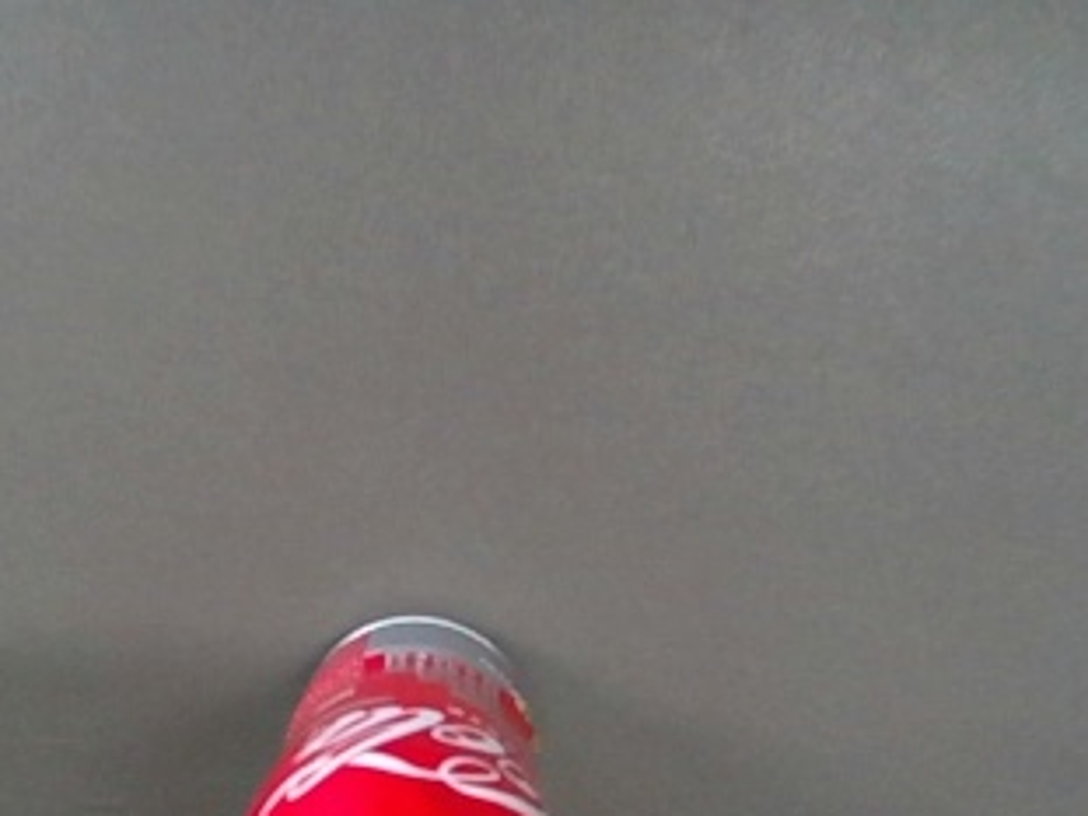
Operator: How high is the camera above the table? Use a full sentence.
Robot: The camera is 0.30 m above the table.
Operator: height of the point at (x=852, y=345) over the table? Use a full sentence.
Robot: Relative to the table, the height of the point at (x=852, y=345) is 0.00 m.
